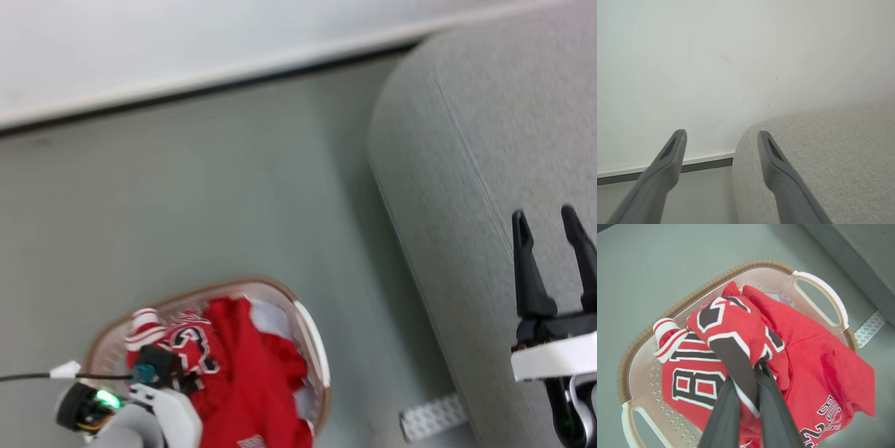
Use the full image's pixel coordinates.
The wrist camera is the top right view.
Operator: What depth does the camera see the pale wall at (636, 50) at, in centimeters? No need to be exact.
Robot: ~50 cm
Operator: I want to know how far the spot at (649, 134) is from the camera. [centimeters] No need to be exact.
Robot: ~62 cm
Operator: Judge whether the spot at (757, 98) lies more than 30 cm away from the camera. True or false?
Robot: true
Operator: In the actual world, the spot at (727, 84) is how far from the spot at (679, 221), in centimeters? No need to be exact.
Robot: ~47 cm
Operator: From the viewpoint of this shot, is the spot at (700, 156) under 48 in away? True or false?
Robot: true
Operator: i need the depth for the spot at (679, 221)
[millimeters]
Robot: ~537 mm
